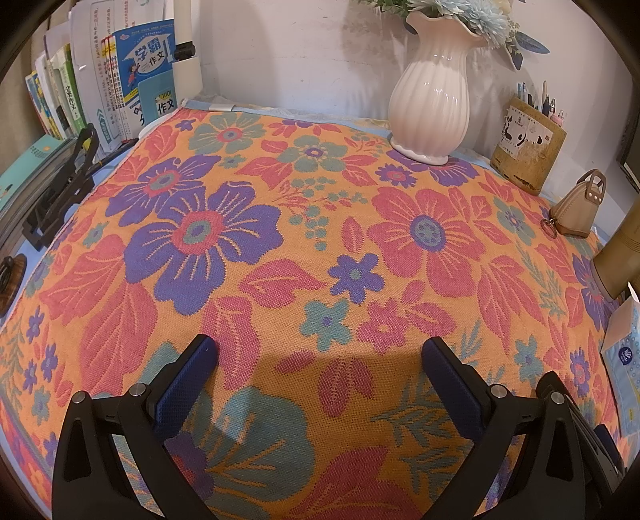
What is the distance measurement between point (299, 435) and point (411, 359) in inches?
2.60

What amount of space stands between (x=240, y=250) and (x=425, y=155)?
22.1 centimetres

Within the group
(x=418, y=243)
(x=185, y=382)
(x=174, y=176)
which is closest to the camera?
(x=185, y=382)

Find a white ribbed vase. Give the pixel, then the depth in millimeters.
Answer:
(430, 96), 180 millimeters

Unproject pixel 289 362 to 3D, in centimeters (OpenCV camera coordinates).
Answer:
(-1.3, 4.5, 11.0)

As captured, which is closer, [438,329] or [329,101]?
[438,329]

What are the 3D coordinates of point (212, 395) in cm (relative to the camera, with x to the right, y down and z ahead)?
(-4.9, 6.0, 9.6)

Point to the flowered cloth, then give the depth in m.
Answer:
(320,248), 0.155 m

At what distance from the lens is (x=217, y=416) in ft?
0.296

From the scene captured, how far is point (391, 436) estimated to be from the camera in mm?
89

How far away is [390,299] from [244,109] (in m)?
0.337

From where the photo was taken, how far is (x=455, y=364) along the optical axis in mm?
80

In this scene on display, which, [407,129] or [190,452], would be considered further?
[407,129]

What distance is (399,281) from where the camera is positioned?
142 mm

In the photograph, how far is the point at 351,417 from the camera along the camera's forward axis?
0.311 ft

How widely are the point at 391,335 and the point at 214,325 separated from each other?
9.2 cm

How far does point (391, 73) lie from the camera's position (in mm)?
267

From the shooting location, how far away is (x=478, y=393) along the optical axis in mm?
61

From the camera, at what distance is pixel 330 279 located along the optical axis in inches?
5.55
